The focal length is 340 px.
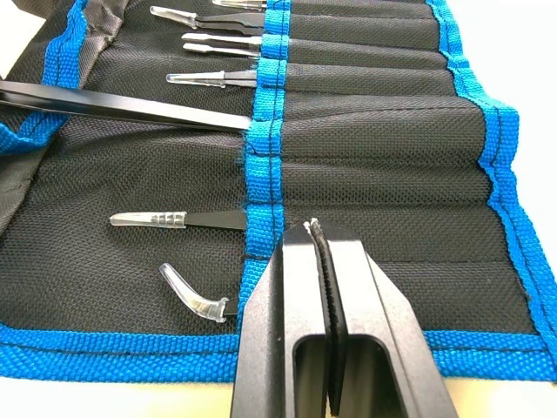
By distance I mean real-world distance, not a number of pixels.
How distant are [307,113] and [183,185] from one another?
0.052m

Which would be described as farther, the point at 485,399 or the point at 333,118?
the point at 333,118

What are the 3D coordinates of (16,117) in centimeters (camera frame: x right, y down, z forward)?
(-9.1, -3.1, 11.6)

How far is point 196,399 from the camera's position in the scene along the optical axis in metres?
0.084

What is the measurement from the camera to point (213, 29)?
6.12 inches

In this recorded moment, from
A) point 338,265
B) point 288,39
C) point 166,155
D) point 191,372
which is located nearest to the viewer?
point 338,265

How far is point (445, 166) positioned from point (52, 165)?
0.470 feet

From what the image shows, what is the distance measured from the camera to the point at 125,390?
85mm

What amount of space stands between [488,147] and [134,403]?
12.8 cm

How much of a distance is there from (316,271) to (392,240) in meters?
0.053

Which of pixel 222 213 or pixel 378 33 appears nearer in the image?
pixel 222 213

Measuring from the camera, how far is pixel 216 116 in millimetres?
126

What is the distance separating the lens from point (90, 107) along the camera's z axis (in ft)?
0.439

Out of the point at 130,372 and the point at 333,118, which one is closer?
the point at 130,372

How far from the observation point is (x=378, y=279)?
0.214 ft

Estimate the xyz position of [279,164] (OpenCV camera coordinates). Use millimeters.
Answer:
(0, -14, 109)

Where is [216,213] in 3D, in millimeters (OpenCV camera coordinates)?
(-19, 2, 106)

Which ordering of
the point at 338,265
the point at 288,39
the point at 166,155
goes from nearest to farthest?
the point at 338,265, the point at 166,155, the point at 288,39

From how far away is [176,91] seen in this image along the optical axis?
0.497 ft

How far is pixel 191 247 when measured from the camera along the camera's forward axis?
10.3cm

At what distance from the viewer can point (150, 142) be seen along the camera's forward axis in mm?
145

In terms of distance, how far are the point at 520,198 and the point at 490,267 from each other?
2.8cm

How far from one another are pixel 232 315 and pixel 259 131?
0.060m
